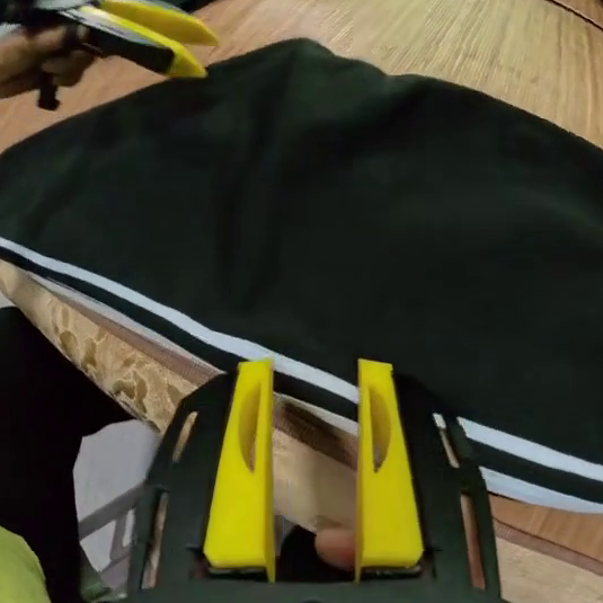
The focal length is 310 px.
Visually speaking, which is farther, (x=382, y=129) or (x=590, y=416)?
(x=382, y=129)

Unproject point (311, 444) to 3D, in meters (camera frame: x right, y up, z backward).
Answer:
(0.007, -0.103, -0.212)

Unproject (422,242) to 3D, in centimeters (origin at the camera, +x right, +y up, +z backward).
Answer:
(8.0, 4.2, -20.5)

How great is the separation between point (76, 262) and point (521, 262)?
427 mm

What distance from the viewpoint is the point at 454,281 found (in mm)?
193

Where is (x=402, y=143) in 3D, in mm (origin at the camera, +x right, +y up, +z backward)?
(75, 125, -226)

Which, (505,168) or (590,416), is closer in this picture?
(590,416)

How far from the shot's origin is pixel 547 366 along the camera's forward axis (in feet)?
0.519

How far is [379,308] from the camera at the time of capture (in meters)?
0.206

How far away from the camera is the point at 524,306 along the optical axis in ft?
0.572

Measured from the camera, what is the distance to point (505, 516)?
0.156 m

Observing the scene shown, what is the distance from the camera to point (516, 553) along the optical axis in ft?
0.473

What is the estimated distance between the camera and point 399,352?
0.198m

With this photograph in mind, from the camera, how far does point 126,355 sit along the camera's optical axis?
277mm

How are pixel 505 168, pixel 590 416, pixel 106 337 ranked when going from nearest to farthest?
1. pixel 590 416
2. pixel 505 168
3. pixel 106 337

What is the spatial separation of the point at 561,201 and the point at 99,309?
41.9 centimetres

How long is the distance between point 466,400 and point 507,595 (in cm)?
18.1

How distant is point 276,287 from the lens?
230 millimetres

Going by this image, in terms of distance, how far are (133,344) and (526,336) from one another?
1.056 feet

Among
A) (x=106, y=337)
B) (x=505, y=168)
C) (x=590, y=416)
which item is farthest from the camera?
(x=106, y=337)

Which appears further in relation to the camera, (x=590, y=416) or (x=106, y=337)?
(x=106, y=337)

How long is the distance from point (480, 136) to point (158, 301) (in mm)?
298
